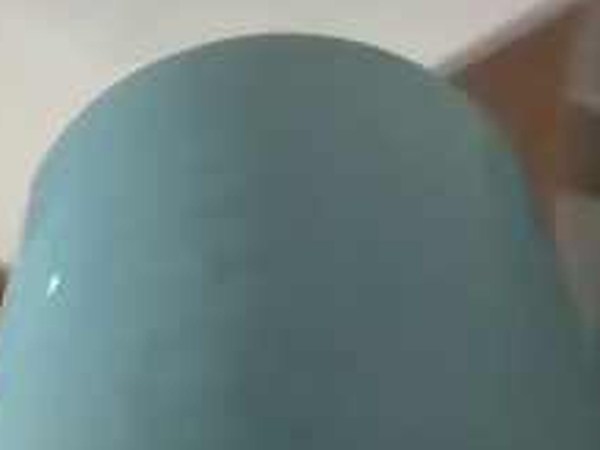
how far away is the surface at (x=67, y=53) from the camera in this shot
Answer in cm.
about 60.0 centimeters

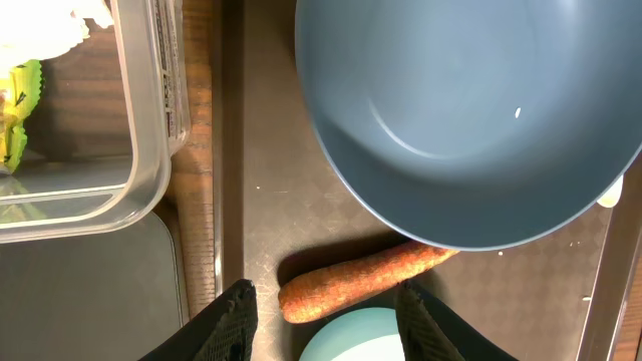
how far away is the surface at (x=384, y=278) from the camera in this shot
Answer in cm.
about 19.1 centimeters

